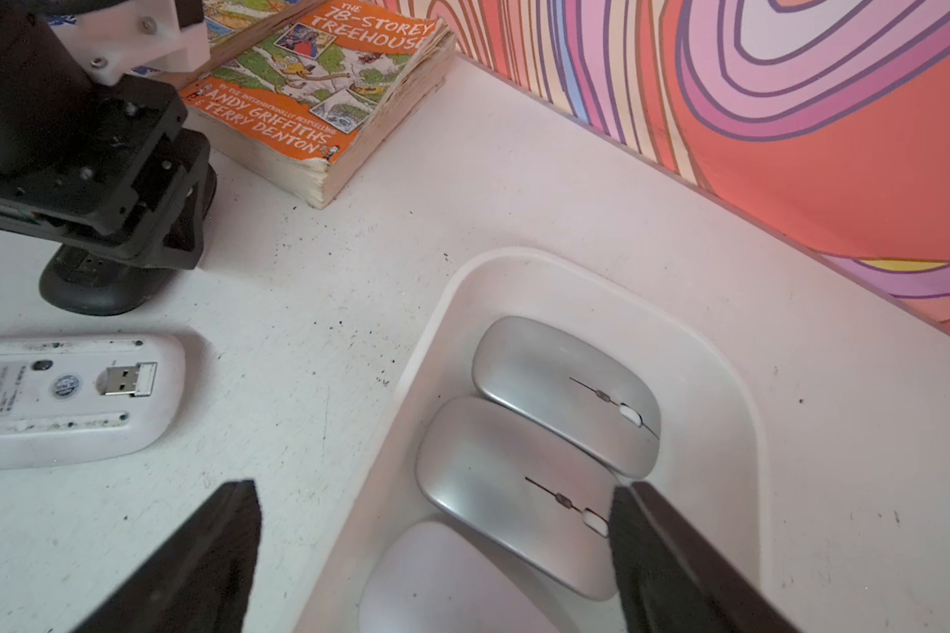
Operator: In the real world, how wide is the silver mouse at pixel column 539, row 371?
A) 8.5 cm B) 3.9 cm C) 12.7 cm D) 5.7 cm
Robot: D) 5.7 cm
Operator: Report the longest visible dimension of the silver mouse at pixel column 539, row 371.
A) 11.6 cm B) 25.1 cm
Robot: A) 11.6 cm
